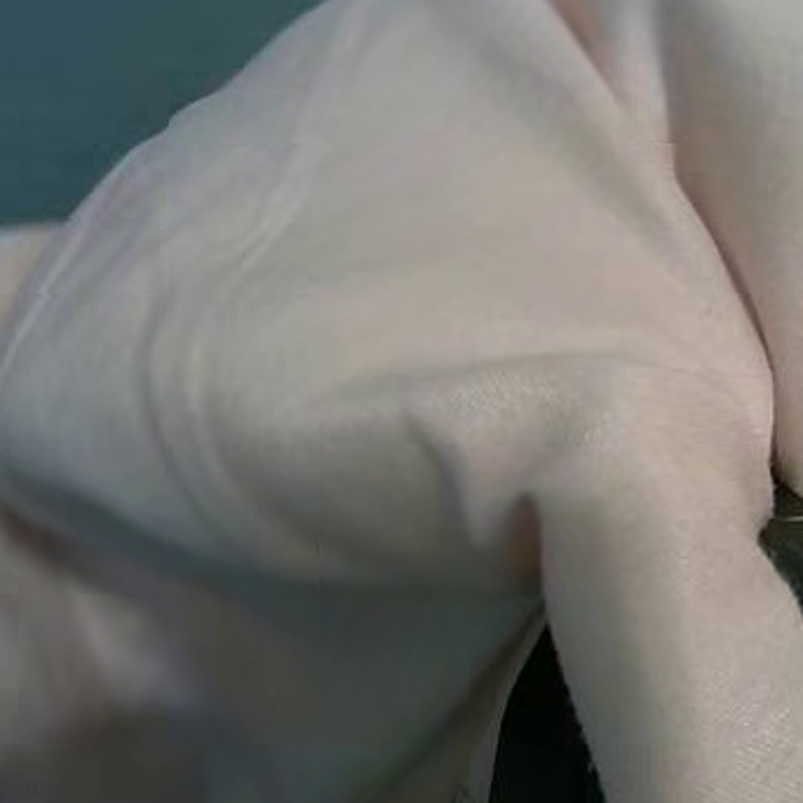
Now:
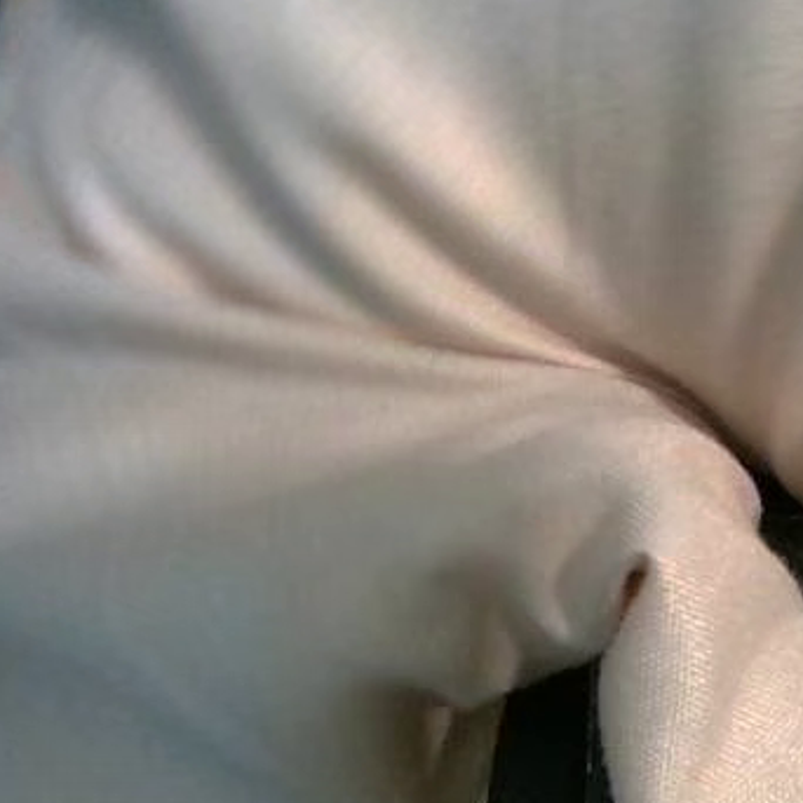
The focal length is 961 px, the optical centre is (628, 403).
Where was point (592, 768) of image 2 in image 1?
on the gripper
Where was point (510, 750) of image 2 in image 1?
on the gripper
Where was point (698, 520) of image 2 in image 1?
moved
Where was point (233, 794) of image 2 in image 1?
out of view
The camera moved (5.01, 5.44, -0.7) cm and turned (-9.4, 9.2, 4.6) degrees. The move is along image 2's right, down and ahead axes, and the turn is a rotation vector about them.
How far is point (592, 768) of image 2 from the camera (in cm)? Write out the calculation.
Match in image 1: it moves with the camera, so can't triangulate
Estimated depth ≈ 6.6 cm
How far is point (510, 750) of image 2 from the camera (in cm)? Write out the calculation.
Match in image 1: it moves with the camera, so can't triangulate
Estimated depth ≈ 6.6 cm
